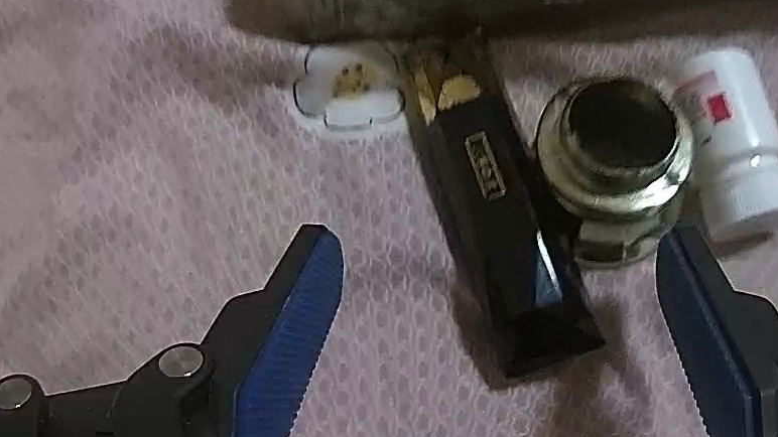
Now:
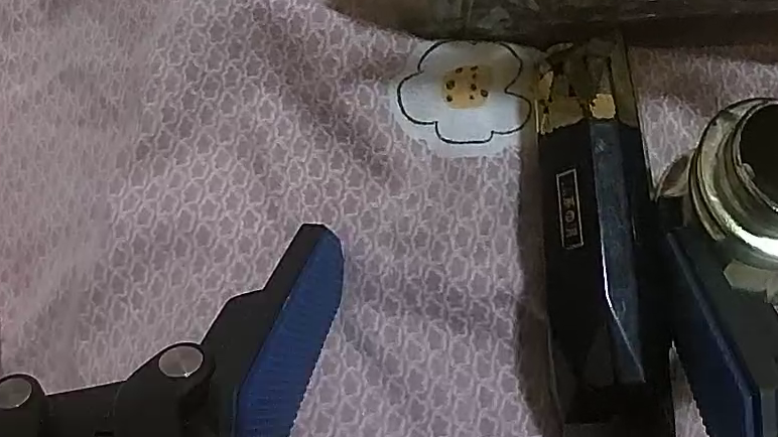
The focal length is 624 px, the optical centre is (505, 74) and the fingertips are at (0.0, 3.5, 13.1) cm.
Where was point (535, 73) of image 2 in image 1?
[406, 65]
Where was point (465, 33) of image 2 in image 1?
[340, 37]
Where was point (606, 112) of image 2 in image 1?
[468, 95]
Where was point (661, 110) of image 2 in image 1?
[521, 91]
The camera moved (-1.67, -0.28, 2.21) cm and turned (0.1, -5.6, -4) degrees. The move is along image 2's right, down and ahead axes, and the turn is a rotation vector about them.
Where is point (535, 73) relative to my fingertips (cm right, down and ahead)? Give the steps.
Match in image 1: (406, 65)
Lens distortion: small
Corrected for the turn = (406, 65) rotated by (-0.1, 5.6, 4) degrees = (469, 61)
Disparity in x = 469 − 535 = -66 px
Pixels from centre = 469 − 505 = -36 px
Depth = (focal length × move right − pixels from centre × move ahead) / disparity = (624 × (-1.67) − (-36) × 2.21) / (-66) = (-1042.08 − (-79.56)) / (-66) = -962.52 / (-66) = 14.6 cm
Right of the camera = (x − centre x) × depth / focal length = (535 − 505) × 14.6 / 624 = 0.7 cm
Down from the camera = (y − centre y) × depth / focal length = (73 − 74) × 14.6 / 624 = 0.0 cm
From the fingertips = (right, down, depth) − fingertips = (0.7, 0.0, 14.6) − (0.0, 3.5, 13.1) = (0.7, -3.5, 1.5) cm
Between the fingers? no
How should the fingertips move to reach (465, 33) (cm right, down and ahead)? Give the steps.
Match in image 1: (340, 37)
Lens distortion: too large to triangulate
Depth by eye ≈ 13.6 cm
Right of the camera = (x − centre x) × depth / focal length = (465 − 505) × 13.6 / 624 = -0.9 cm
Down from the camera = (y − centre y) × depth / focal length = (33 − 74) × 13.6 / 624 = -0.9 cm
From the fingertips = (right, down, depth) − fingertips = (-0.9, -0.9, 13.6) − (0.0, 3.5, 13.1) = (-0.9, -4.4, 0.5) cm
Between the fingers? no
